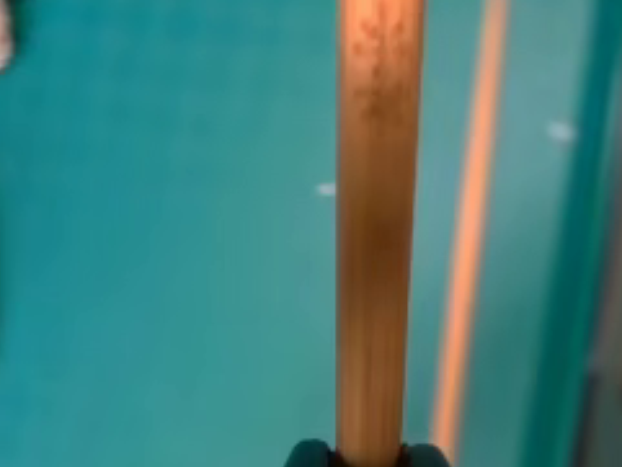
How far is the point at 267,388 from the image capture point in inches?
12.16

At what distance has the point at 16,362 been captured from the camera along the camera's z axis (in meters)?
0.332

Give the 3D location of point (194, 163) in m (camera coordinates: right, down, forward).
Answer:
(-0.042, -0.026, 0.313)

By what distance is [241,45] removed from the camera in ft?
1.009

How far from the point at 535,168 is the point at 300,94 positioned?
0.288 feet

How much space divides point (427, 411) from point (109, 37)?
181 mm

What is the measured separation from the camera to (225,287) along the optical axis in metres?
0.311

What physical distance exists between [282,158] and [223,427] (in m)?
0.100

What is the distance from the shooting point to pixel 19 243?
330 mm

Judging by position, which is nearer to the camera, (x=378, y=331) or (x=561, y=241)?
(x=378, y=331)

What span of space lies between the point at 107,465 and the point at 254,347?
74 millimetres

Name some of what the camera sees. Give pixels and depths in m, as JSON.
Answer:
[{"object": "teal tray", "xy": [192, 112], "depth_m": 0.313}, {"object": "chopstick", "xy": [383, 86], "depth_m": 0.073}]

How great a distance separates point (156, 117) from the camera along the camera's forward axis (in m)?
0.316

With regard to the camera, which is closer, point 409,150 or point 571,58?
point 409,150

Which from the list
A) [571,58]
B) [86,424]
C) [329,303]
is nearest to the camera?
[571,58]

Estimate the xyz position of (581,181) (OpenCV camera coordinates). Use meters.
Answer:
(0.092, -0.017, 0.277)

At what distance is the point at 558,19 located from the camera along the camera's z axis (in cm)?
28.0

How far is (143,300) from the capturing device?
319 millimetres
